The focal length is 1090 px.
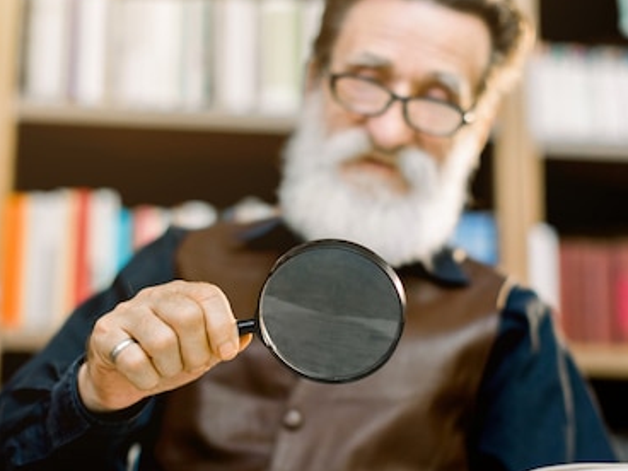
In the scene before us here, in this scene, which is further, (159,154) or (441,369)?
(159,154)

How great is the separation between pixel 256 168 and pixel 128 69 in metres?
0.30

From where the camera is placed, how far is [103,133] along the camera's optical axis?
1.91 metres

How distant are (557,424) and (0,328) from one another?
94 cm

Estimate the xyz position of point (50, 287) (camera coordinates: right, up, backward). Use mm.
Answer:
(-430, -85, -1792)

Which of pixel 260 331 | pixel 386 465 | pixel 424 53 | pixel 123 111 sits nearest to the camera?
pixel 260 331

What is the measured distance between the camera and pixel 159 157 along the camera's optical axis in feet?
6.62

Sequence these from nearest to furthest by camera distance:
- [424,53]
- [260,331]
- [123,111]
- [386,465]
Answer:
1. [260,331]
2. [386,465]
3. [424,53]
4. [123,111]

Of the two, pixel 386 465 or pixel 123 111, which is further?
pixel 123 111

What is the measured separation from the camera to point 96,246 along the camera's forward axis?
1828 millimetres

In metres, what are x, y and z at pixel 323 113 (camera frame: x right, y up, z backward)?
(0.01, 0.16, -1.45)

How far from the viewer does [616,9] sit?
2.18 meters

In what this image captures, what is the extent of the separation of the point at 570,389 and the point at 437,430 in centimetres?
21

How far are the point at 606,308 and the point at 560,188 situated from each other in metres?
0.36

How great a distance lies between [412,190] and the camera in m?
1.40

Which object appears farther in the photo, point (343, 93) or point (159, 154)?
point (159, 154)

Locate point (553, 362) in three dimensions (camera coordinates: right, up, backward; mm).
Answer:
(287, -152, -1300)

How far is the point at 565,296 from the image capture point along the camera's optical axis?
1.86m

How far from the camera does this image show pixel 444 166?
144cm

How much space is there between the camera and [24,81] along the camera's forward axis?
1.86 meters

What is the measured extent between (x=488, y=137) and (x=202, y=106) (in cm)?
49

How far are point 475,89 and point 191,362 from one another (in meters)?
0.86

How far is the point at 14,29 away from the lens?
1863mm
